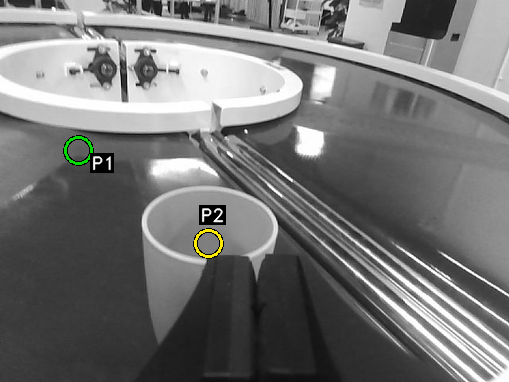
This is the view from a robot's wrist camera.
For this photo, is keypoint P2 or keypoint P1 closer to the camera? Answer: It's keypoint P2.
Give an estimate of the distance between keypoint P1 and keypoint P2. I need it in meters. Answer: I get 0.331m.
